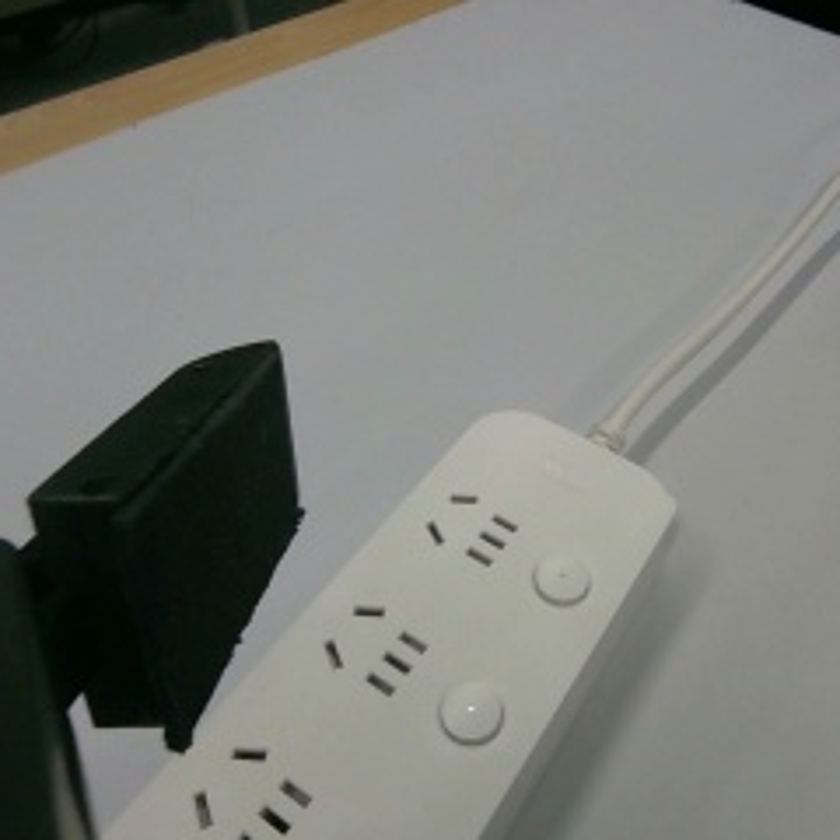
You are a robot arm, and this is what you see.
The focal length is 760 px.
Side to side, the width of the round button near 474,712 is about 14 mm.
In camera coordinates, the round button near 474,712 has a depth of 176 mm.
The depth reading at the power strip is 173 mm.
